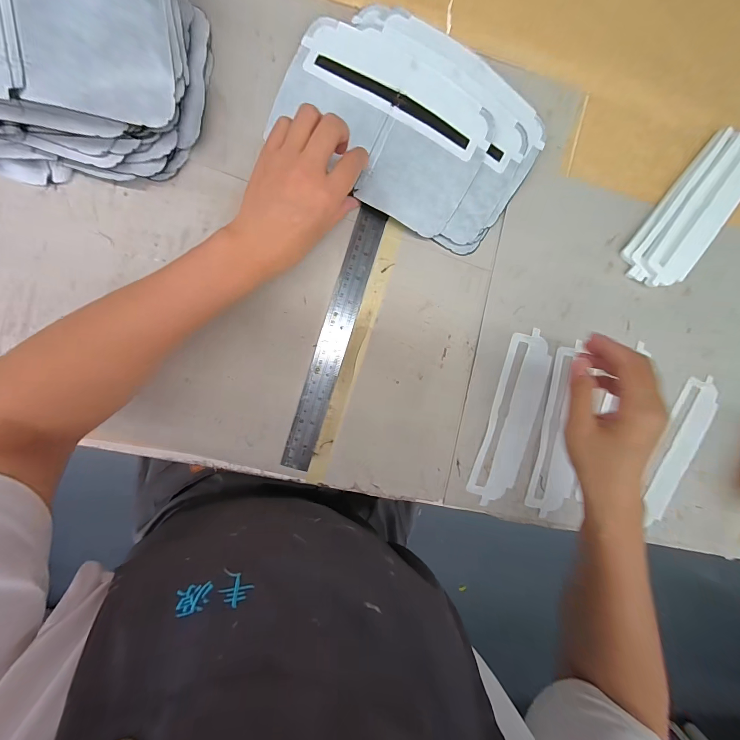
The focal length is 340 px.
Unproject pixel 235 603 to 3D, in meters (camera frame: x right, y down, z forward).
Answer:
(-0.073, 0.127, 0.184)

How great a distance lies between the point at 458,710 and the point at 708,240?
0.490m

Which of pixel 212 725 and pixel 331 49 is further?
pixel 331 49

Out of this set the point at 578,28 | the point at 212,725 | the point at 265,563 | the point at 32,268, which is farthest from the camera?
the point at 578,28

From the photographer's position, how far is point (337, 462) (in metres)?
0.349

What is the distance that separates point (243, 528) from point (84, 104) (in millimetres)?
325

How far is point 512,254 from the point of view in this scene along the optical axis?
0.352m

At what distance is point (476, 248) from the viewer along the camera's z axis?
347mm

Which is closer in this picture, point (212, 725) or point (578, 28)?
point (212, 725)

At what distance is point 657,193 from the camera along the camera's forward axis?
36.2 centimetres

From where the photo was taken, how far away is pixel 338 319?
1.113 feet

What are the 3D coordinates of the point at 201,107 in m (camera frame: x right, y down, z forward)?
(-0.152, -0.236, 0.298)

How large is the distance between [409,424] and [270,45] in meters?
0.389

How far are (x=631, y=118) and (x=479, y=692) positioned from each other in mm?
531

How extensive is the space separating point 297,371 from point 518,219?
0.277m

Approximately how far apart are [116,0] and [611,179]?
1.508ft

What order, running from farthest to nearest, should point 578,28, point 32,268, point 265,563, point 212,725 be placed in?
point 578,28 → point 32,268 → point 265,563 → point 212,725

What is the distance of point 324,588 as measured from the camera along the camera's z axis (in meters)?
0.222

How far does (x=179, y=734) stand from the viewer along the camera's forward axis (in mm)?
135

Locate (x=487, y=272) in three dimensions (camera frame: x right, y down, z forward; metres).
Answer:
(0.123, -0.102, 0.349)

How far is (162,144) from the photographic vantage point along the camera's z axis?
0.289 meters

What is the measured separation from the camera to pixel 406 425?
1.168ft
